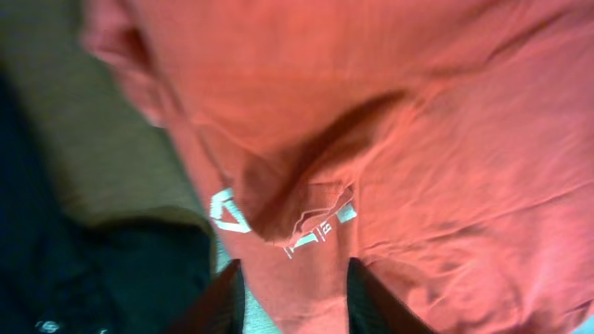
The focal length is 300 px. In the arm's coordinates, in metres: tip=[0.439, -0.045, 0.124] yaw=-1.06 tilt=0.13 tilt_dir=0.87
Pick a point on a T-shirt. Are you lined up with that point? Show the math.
T-shirt: pixel (378, 122)
Where the gripper would land: (305, 156)
Error right in the picture ≈ 0.050 m
Error up in the picture ≈ 0.024 m
Picture right, in the arm's axes = (cos(yaw), sin(yaw)) = (cos(-1.06), sin(-1.06)) = (0.489, -0.872)
Picture up, in the arm's axes = (-sin(yaw), cos(yaw)) = (0.872, 0.489)
Move = error right × picture right + error up × picture up = 0.050 × (0.489, -0.872) + 0.024 × (0.872, 0.489) = (0.045, -0.032) m
Goal = tip + move = (0.439, -0.045) + (0.045, -0.032) = (0.484, -0.077) m
Distance to move = √(0.045² + (-0.032)²) = 0.055 m
Lined up (within 0.02 m)? 0.055 ≥ 0.02, so no
